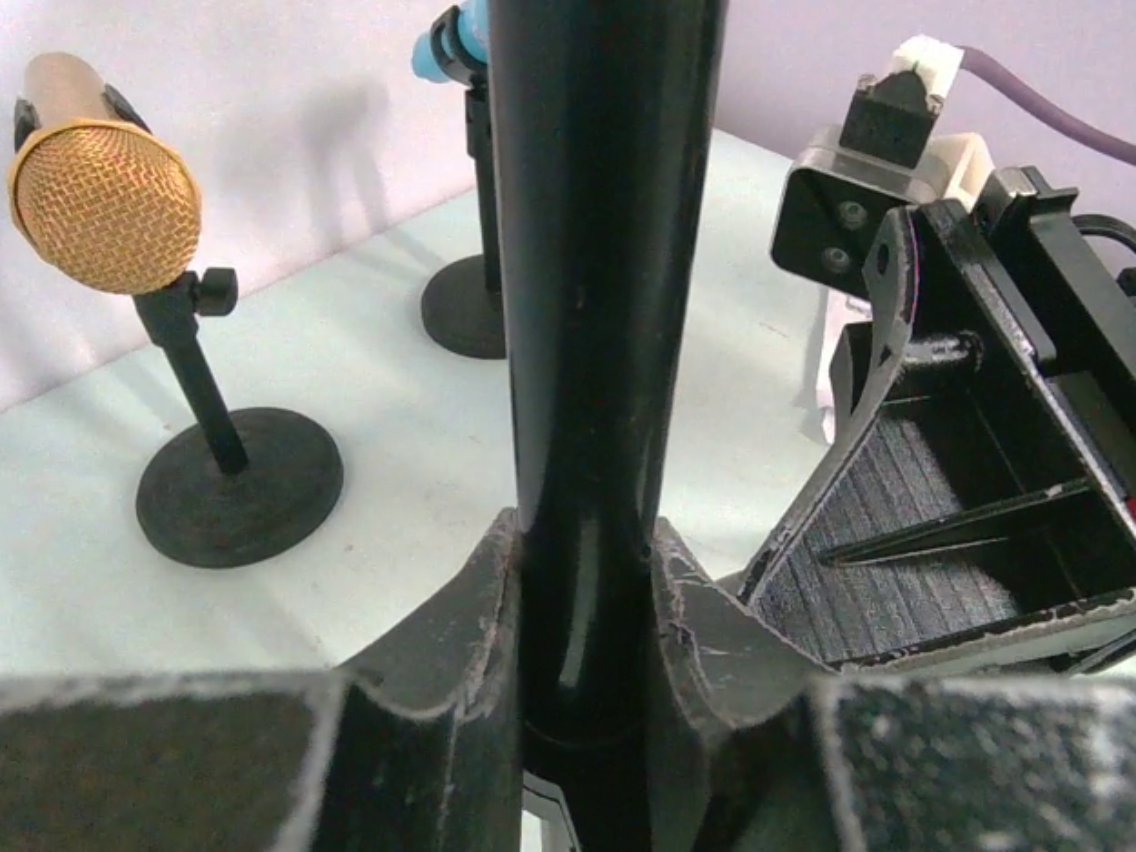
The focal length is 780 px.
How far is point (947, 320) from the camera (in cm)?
16.7
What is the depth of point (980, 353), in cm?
15.8
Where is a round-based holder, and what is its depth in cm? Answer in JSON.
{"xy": [220, 518], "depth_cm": 42.4}
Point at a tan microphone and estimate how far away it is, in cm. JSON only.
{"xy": [102, 189], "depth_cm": 21.1}
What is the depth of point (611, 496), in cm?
9.2
